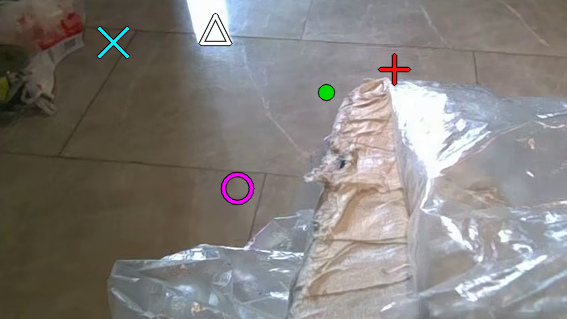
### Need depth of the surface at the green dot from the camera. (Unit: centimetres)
From where the picture was taken, the surface at the green dot is about 113.0 centimeters away.

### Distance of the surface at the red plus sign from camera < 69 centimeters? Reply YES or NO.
NO

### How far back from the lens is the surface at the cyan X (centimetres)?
From where the picture was taken, the surface at the cyan X is about 130.8 centimeters away.

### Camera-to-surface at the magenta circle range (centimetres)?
Relative to the camera, the surface at the magenta circle sits at a depth of 98.0 centimeters.

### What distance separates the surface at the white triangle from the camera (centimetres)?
The surface at the white triangle lies at roughly 131.0 centimeters from the camera.

